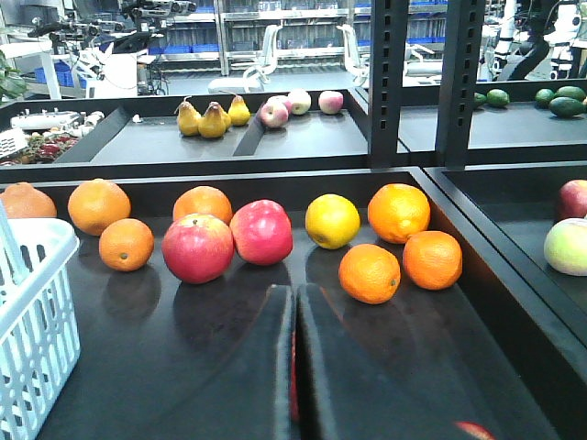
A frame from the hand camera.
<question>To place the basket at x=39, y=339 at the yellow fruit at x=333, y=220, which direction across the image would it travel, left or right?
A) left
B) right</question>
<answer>B</answer>
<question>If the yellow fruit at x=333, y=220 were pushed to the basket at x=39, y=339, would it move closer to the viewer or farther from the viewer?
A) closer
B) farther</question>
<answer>A</answer>
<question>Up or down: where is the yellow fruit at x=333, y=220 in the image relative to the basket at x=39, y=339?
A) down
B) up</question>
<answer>B</answer>
